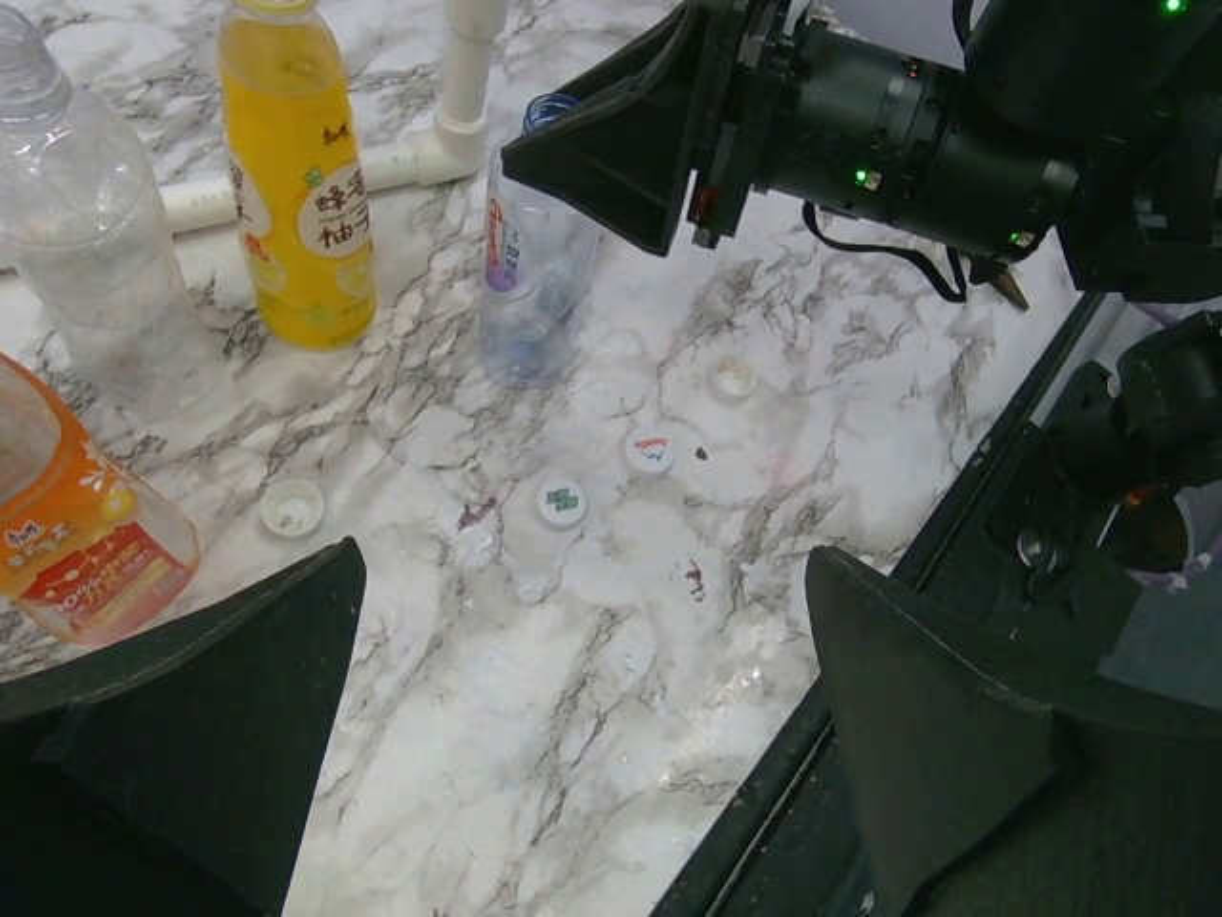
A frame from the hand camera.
Pushed sideways the long way to the frame's border, which border does the orange bottle at 100,553 hit, left or right?
Answer:
right
In a copy of this image mirrored top-to-bottom, is the orange bottle at 100,553 to the left or right of the yellow bottle at 291,132?
Answer:
left
